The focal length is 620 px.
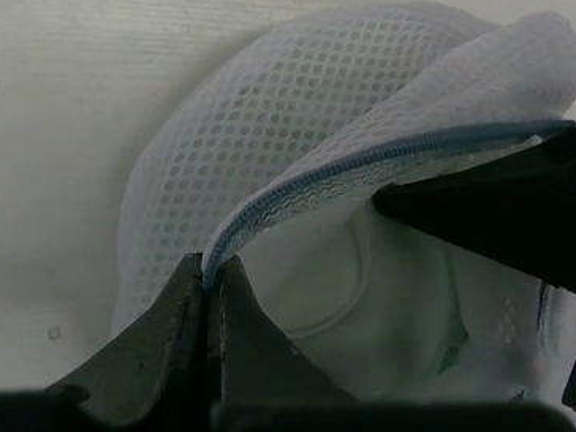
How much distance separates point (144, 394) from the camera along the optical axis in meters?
0.073

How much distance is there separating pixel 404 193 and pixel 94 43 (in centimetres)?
11.5

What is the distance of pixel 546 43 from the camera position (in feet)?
0.565

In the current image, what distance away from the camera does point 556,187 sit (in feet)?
0.558

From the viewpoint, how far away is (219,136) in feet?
0.576

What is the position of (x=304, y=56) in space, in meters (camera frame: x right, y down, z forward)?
(0.005, -0.051, 0.193)

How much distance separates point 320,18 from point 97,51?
76 millimetres

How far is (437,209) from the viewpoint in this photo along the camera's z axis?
20.5 cm

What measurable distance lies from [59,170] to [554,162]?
0.150m

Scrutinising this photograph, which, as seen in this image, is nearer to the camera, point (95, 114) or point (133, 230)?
point (133, 230)

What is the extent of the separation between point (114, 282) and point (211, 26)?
9.6 centimetres

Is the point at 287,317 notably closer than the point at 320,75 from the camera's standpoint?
No

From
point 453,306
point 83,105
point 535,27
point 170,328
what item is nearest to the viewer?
point 170,328

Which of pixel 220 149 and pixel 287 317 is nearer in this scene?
pixel 220 149

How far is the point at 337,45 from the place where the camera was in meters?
0.198

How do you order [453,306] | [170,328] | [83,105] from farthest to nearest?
[453,306], [83,105], [170,328]

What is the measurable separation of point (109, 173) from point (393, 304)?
0.112 metres

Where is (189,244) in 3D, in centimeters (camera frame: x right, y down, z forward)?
(-2.7, 0.8, 17.0)

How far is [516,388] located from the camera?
235 millimetres

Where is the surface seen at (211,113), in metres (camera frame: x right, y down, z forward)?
(-0.023, -0.030, 0.179)

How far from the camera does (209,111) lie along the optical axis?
0.588ft

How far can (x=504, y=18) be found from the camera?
26.2 cm

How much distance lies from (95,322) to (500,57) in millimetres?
157
